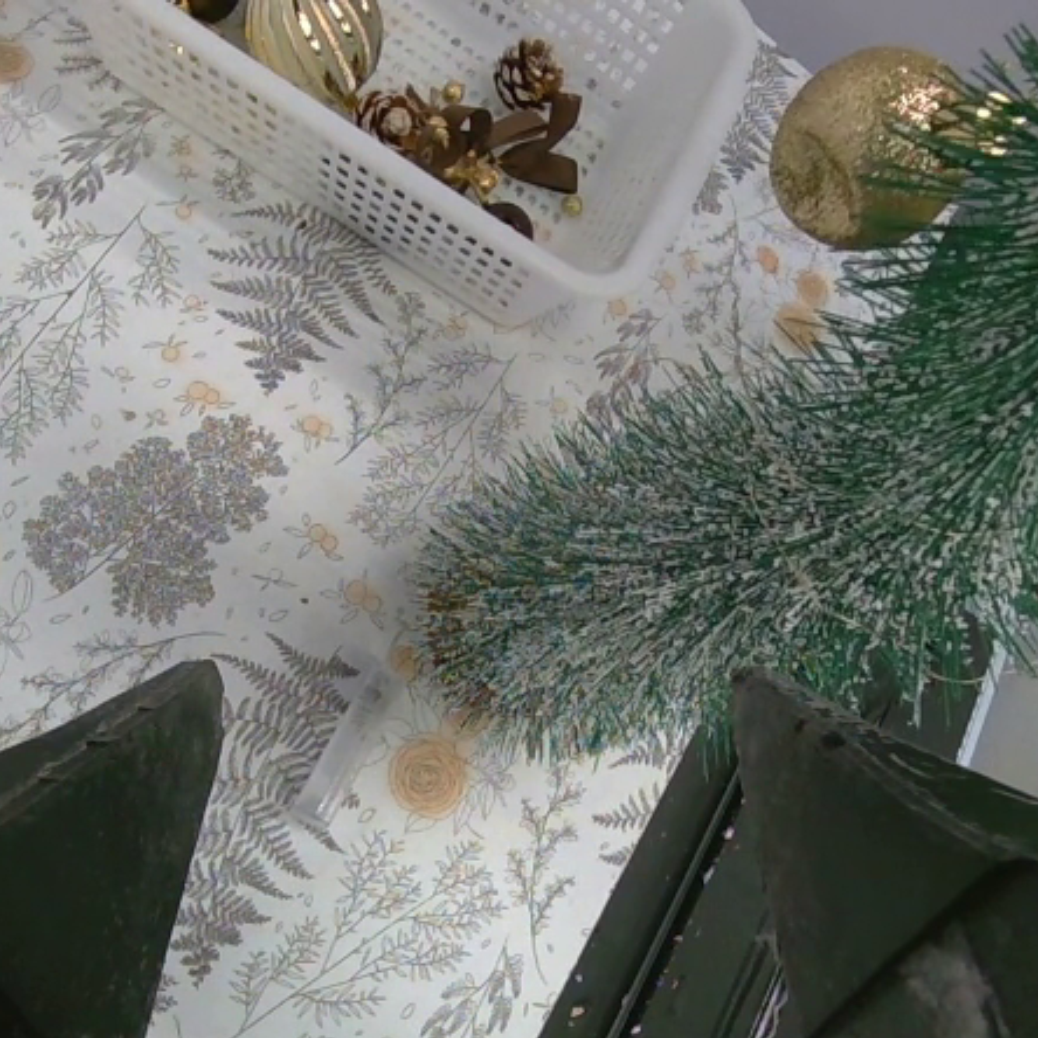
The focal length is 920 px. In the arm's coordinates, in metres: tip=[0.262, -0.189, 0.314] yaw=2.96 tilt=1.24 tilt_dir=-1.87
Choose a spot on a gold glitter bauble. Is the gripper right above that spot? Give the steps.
Gold glitter bauble: at (835, 139)
Spot straight below the gripper: (258, 827)
Gap right in the image: about 0.059 m
Gap up in the image: about 0.102 m
Image right, in the arm's axes = (cos(yaw), sin(yaw)) = (cos(2.96), sin(2.96)) = (-0.984, 0.181)
Image up, in the arm's axes = (-sin(yaw), cos(yaw)) = (-0.181, -0.984)
Move = gap right * image right + gap up * image up = 0.059 * (-0.984, 0.181) + 0.102 * (-0.181, -0.984) = (-0.077, -0.090) m
New position = tip + move = (0.262, -0.189) + (-0.077, -0.090) = (0.185, -0.279) m
Length of the move = sqrt((-0.077)^2 + (-0.090)^2) = 0.118 m
Lined up (within 0.02 m)? 0.118 >= 0.02, so no
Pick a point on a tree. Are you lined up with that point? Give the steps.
Tree: at (810, 520)
Spot straight below the gripper: (258, 827)
Gap right in the image: about 0.084 m
Gap up in the image: about 0.048 m
Image right, in the arm's axes = (cos(yaw), sin(yaw)) = (cos(2.96), sin(2.96)) = (-0.984, 0.181)
Image up, in the arm's axes = (-sin(yaw), cos(yaw)) = (-0.181, -0.984)
Move = gap right * image right + gap up * image up = 0.084 * (-0.984, 0.181) + 0.048 * (-0.181, -0.984) = (-0.091, -0.032) m
New position = tip + move = (0.262, -0.189) + (-0.091, -0.032) = (0.171, -0.221) m
Length of the move = sqrt((-0.091)^2 + (-0.032)^2) = 0.096 m
Lined up (within 0.02 m)? 0.096 >= 0.02, so no
